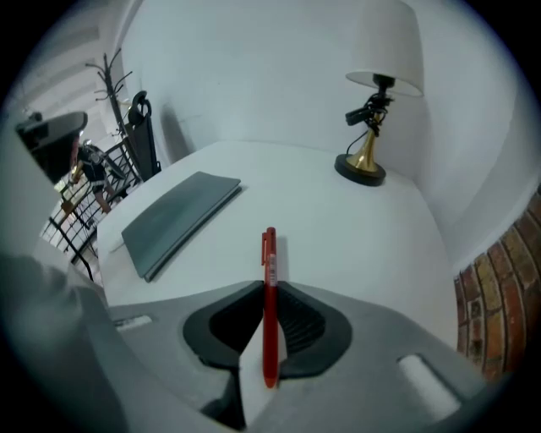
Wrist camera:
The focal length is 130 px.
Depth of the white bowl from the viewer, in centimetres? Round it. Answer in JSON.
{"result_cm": null}

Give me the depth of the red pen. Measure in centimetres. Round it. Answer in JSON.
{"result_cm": 10}

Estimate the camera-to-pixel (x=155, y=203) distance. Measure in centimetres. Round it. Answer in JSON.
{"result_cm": 22}

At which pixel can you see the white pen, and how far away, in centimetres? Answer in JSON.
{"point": null, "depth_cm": null}

